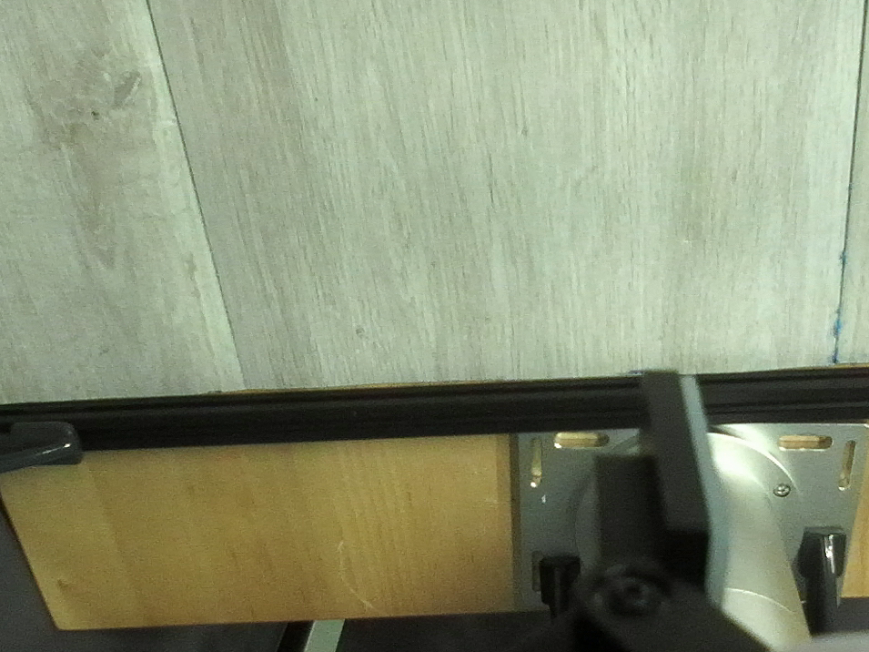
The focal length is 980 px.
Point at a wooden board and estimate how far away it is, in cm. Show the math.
Position in the image: (515, 114)
Edge pixels: (191, 156), (849, 156)
Apparent size = 849 - 191 = 658 px
Real size: about 30.4 cm
Distance from the camera = focal length * real size / apparent size = 980 * 30.4 / 658 = 45.3 cm
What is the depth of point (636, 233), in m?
0.47
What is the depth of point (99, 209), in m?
0.47
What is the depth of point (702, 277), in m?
0.48
